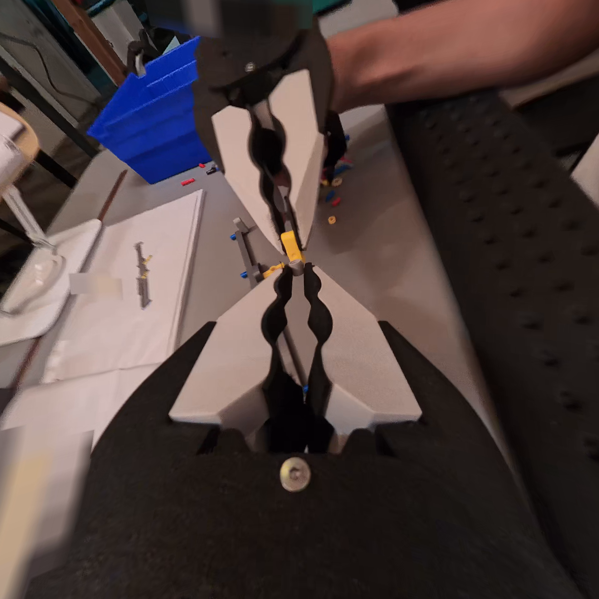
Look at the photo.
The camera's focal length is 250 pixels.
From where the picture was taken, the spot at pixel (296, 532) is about 42 millimeters away.
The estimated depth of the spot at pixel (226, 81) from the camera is 154 millimeters.
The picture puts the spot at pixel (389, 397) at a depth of 69 millimeters.
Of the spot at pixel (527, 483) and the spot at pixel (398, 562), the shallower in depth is the spot at pixel (398, 562).
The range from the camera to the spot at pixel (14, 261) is 1827 millimeters.
